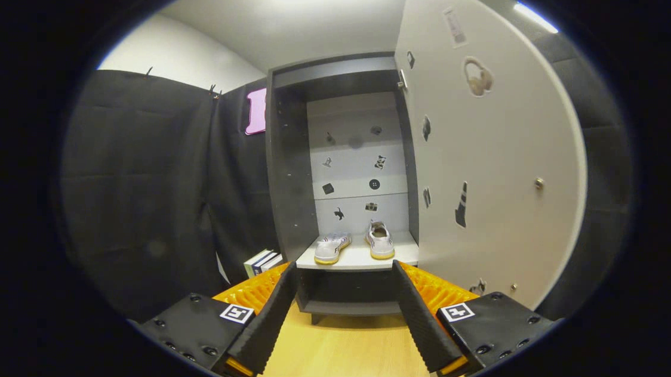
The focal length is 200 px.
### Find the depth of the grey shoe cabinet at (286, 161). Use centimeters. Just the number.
51.4

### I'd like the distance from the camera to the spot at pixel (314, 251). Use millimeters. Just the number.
540

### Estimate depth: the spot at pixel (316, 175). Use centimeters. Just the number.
72.6

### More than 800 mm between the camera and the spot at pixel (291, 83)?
nope

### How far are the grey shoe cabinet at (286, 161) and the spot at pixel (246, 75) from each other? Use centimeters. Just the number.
226.3

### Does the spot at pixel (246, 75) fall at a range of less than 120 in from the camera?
yep

